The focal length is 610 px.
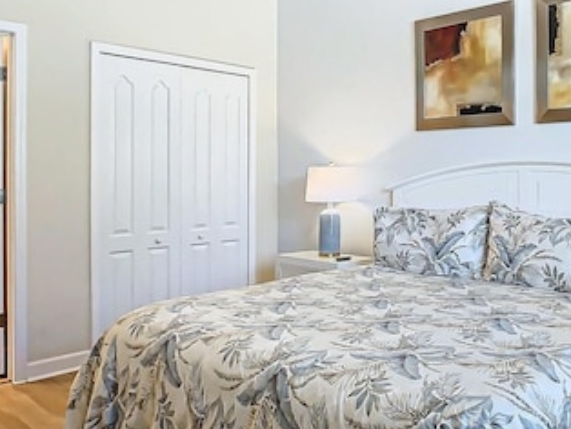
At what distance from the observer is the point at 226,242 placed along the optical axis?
4767 mm

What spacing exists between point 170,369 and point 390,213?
1779 millimetres

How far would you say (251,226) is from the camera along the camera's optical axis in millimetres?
4903

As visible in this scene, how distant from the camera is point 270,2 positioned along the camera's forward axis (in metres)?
4.89

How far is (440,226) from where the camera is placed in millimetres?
3254

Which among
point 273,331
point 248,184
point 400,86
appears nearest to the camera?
point 273,331

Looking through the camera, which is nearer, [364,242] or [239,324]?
[239,324]

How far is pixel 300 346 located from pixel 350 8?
3.11 meters

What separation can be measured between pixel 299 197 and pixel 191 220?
874mm

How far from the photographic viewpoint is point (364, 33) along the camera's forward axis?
4.25 metres

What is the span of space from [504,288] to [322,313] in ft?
3.17

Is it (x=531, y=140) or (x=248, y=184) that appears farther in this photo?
(x=248, y=184)

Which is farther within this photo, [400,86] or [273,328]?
[400,86]

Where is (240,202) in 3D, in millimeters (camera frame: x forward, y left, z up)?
(4831, 327, 100)

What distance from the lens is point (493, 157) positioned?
11.6 ft

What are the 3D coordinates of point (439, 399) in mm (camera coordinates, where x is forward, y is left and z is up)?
(1490, -383, -454)

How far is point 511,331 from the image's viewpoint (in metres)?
2.04

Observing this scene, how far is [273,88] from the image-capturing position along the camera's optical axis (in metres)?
4.95

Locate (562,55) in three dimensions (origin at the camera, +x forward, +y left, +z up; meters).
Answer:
(3.14, -1.54, 0.88)

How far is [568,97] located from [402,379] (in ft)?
7.35

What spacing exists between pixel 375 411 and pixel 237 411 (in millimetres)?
522

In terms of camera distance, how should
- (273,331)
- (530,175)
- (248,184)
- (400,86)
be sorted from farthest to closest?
(248,184) > (400,86) > (530,175) > (273,331)

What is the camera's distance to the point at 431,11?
380 centimetres
